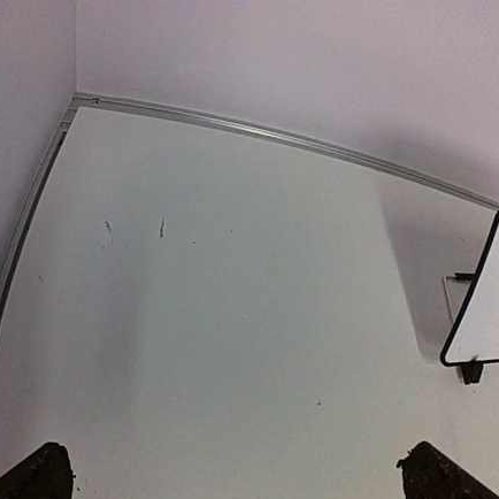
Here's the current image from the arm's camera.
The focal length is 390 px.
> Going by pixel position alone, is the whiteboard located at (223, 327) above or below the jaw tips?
Above
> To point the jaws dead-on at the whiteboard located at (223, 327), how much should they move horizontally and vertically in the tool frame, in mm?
Left 20 millimeters, down 145 millimeters
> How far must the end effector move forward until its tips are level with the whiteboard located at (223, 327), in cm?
28.1 centimeters
